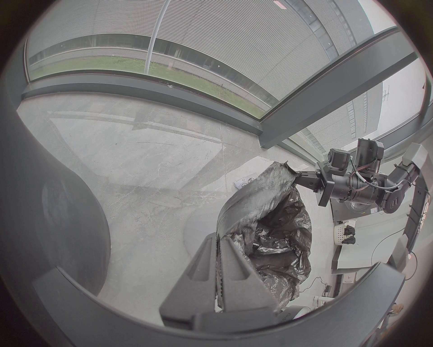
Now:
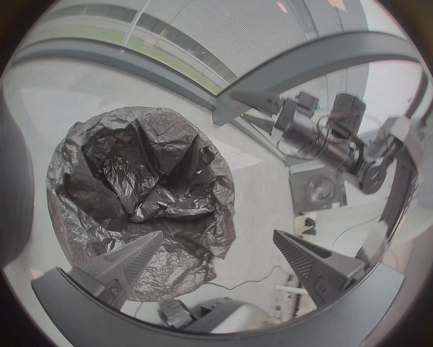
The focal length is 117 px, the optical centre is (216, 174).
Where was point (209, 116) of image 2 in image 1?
[257, 140]
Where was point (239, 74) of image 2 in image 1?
[281, 99]
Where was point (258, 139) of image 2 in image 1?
[297, 153]
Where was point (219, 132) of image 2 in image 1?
[267, 154]
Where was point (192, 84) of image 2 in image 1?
[239, 113]
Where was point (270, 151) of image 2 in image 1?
[310, 163]
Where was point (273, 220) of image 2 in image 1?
[315, 231]
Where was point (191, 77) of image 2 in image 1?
[238, 106]
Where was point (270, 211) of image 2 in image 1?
[312, 223]
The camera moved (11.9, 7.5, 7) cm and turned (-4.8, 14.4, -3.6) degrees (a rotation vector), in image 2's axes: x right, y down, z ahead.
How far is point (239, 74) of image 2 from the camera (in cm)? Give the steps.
Match in image 1: (281, 99)
Lens distortion: too large to triangulate
Depth by eye ≈ 46.2 cm
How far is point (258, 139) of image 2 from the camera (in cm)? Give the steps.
Match in image 1: (297, 153)
Lens distortion: too large to triangulate
Depth by eye ≈ 93.8 cm
